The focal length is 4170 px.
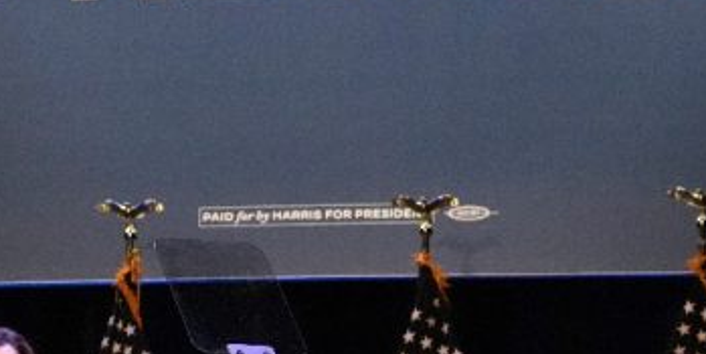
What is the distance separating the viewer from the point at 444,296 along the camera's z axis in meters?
12.1

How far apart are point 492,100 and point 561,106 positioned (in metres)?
0.22

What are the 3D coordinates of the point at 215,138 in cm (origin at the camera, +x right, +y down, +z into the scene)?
(-42, -12, 1263)

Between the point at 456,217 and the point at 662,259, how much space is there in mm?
648

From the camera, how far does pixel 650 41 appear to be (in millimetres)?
12344

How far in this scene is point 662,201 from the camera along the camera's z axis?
39.7ft

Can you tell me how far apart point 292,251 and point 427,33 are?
2.64 ft

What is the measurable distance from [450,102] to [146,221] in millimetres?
987

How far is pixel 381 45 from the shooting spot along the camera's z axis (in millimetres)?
12621

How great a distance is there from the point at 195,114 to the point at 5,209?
0.65 meters

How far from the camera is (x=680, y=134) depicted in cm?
1218

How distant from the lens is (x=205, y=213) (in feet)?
41.0

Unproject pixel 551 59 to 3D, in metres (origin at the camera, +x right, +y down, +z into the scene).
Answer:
(0.59, -0.35, 12.43)

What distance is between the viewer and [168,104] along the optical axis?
12721 millimetres

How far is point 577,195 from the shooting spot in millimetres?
12203

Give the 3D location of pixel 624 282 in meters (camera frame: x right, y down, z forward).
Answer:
(0.82, 0.32, 12.67)

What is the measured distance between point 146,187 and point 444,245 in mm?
994

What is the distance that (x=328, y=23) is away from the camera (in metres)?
12.7
